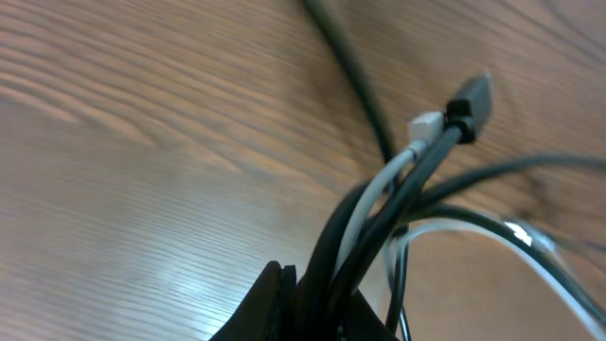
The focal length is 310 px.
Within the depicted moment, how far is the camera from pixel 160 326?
251mm

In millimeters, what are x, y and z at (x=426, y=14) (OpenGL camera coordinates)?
(110, 142, -277)

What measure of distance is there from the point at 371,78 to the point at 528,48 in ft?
0.514

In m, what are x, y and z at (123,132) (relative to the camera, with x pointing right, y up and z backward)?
(-0.149, 0.032, -0.250)

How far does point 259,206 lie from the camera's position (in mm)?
260

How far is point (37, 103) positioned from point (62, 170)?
2.23 inches

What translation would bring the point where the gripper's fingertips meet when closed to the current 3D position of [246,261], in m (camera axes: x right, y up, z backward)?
(-0.048, -0.043, -0.163)

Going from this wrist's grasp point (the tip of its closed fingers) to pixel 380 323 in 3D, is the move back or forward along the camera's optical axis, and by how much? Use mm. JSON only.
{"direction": "back", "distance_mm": 36}

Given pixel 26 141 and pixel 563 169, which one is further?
pixel 563 169

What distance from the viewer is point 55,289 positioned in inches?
9.58

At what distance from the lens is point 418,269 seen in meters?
0.273

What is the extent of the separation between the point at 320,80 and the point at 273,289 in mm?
222

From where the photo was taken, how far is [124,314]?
24.8cm

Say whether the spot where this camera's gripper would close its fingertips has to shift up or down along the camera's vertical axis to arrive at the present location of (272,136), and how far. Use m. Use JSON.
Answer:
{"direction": "up", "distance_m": 0.063}

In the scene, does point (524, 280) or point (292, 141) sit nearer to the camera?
point (292, 141)

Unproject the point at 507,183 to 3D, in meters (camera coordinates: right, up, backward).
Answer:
(0.187, -0.011, -0.283)

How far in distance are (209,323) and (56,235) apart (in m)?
0.142

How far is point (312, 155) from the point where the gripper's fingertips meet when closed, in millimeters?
176

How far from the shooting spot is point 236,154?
0.848 feet

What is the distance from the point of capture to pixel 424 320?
0.896 ft

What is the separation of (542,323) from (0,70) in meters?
0.514

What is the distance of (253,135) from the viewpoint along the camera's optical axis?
260 millimetres

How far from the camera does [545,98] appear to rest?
28.8cm

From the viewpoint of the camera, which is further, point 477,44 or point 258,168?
point 477,44

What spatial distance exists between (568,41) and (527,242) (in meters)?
0.196
